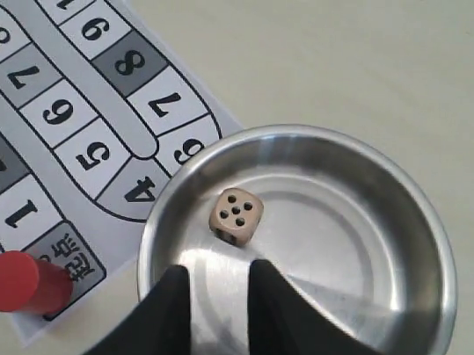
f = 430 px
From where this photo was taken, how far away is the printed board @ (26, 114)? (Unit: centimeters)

It's roughly 34.2 cm from the lens.

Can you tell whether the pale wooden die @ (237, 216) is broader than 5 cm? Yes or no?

no

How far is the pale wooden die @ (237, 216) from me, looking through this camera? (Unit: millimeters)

The camera is 272 mm from the pale wooden die @ (237, 216).

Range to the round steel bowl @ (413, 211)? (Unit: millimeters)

Around 264 mm.

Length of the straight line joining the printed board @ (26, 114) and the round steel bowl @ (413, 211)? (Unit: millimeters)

That's roughly 286 mm.

